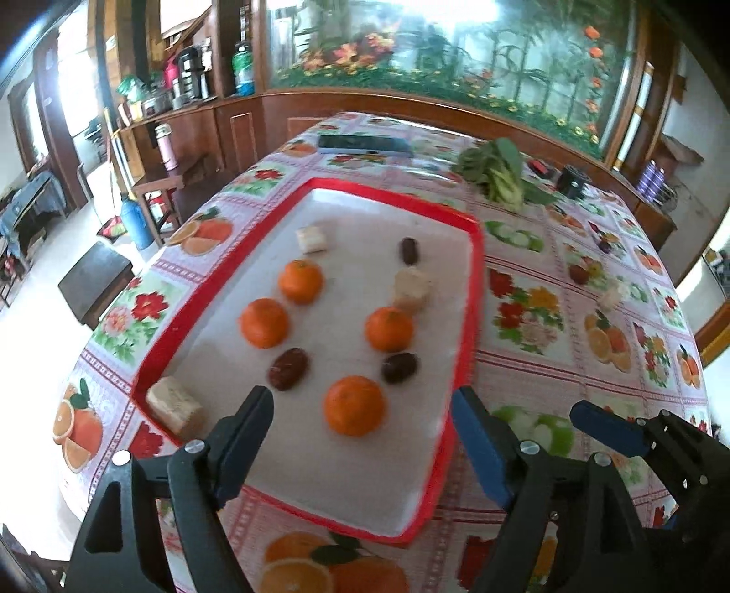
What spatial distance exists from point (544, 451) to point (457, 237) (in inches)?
10.04

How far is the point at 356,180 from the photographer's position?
0.355 meters

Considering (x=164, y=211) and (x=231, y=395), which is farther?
(x=164, y=211)

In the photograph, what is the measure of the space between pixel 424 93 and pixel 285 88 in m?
0.653

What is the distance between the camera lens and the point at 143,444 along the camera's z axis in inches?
5.52

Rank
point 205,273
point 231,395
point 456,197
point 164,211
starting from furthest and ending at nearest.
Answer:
point 164,211 > point 456,197 > point 205,273 > point 231,395

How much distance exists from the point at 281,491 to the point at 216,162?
1525mm

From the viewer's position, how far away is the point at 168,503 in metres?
0.119

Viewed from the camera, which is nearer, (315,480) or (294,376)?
(315,480)

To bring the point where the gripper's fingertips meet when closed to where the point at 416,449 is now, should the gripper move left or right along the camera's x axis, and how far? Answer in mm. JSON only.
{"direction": "right", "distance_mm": 35}

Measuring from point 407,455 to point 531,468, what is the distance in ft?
0.358

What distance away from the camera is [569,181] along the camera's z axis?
15.90 inches

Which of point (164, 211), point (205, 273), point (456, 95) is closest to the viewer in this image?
point (205, 273)

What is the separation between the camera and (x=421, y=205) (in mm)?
281

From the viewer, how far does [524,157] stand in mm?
502

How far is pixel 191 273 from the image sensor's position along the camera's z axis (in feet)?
0.762

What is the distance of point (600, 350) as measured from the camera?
21.5 cm

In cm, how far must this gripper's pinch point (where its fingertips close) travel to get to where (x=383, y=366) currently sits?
5.4

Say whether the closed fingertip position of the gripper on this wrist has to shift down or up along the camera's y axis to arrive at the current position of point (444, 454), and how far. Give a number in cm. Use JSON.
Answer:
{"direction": "down", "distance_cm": 4.3}

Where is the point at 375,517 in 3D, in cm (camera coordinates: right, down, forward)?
(0.8, 12.1, 13.5)

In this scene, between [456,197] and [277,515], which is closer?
[277,515]

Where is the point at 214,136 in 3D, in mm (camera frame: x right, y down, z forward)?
(-724, -881, 1040)

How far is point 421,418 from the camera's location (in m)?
0.174

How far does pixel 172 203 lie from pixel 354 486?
1.733 meters

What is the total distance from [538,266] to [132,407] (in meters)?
0.425

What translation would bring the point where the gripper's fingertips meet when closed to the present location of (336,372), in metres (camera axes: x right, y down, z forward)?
(-0.017, 0.006, 0.059)

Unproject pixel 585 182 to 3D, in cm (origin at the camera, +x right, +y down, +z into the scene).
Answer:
(45.6, -26.9, 38.6)
